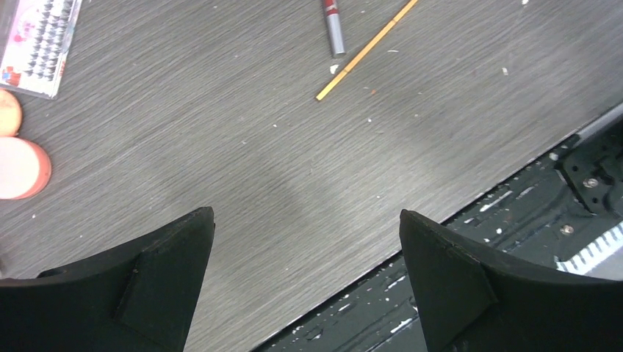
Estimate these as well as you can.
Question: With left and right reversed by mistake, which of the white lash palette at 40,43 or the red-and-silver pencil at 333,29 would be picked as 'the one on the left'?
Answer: the red-and-silver pencil

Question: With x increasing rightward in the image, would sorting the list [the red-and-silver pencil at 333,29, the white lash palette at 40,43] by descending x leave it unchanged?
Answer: yes

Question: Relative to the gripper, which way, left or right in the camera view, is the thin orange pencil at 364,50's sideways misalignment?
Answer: right

